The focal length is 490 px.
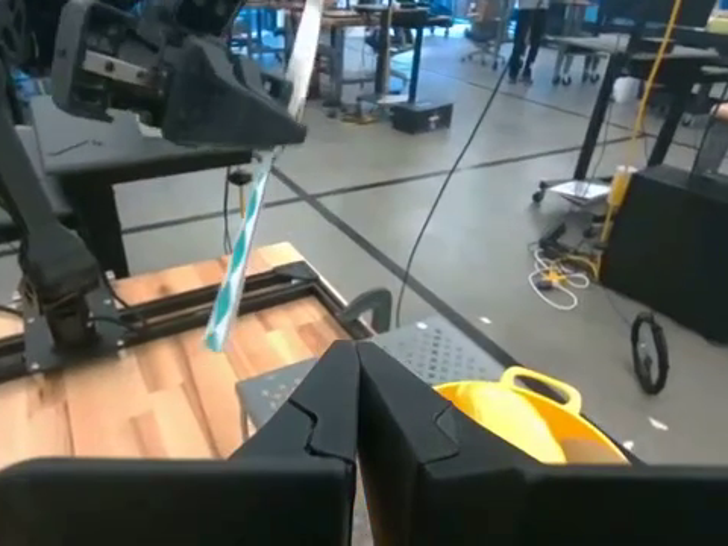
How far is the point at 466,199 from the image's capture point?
3.47m

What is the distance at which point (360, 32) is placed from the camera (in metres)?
5.52

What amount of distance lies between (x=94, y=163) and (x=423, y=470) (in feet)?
3.30

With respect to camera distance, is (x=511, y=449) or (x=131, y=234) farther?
(x=131, y=234)

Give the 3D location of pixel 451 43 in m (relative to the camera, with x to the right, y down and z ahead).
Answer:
(1.165, -3.120, 6.812)

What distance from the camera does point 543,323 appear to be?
7.536 ft

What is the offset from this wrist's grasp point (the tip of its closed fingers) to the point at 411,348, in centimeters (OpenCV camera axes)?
(4.6, 5.5, 38.4)

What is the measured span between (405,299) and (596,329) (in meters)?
0.85

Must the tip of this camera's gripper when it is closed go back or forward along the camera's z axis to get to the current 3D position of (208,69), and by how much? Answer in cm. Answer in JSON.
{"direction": "forward", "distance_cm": 16.5}

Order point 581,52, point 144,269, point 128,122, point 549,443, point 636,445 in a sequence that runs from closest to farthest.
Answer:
point 549,443
point 128,122
point 636,445
point 144,269
point 581,52

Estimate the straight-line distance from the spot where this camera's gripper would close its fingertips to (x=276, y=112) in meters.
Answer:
0.20

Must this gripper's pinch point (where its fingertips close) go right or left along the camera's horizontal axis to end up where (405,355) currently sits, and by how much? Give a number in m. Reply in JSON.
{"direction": "right", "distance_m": 0.040}

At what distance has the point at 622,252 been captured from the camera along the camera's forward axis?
247.7cm

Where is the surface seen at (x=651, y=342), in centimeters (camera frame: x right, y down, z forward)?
(115.1, 28.0, 208.9)

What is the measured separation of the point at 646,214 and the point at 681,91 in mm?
839

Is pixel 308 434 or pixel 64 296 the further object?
pixel 64 296

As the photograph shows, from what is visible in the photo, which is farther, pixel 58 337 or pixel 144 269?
pixel 144 269

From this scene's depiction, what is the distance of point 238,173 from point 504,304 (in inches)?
61.13

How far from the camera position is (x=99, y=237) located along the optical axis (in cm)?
97.2

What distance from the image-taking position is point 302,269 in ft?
2.80

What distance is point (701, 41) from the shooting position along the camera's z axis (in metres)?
2.80

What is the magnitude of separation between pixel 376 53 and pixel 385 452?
5.72 meters

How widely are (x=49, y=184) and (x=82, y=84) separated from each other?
0.77 metres

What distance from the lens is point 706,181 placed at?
2.30 m

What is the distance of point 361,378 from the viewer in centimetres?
8.9

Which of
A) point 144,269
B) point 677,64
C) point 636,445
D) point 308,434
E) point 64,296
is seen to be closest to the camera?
point 308,434

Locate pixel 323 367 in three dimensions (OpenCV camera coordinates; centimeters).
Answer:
(-0.7, 1.7, 8.9)
